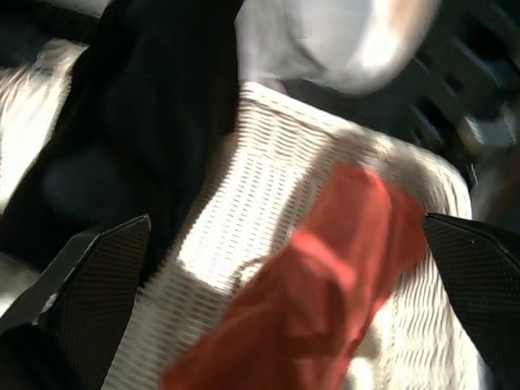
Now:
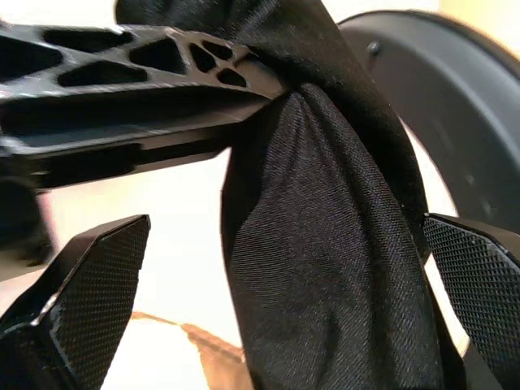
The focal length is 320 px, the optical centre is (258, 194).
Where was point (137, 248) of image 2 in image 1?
on the gripper
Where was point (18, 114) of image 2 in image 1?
moved
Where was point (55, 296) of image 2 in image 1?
on the gripper
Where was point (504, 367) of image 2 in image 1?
on the gripper
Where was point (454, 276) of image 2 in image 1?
on the gripper
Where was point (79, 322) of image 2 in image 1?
on the gripper
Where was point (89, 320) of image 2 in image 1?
on the gripper
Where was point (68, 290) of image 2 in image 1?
on the gripper
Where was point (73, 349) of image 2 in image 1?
on the gripper
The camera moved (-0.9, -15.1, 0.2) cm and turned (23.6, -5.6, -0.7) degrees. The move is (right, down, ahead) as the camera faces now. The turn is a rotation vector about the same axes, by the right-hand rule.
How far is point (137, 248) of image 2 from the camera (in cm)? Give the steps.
In image 1: it moves with the camera, so can't triangulate
Depth by eye ≈ 10.0 cm
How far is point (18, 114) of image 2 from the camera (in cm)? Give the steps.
In image 1: it moved, so can't triangulate
Depth by eye ≈ 6.1 cm
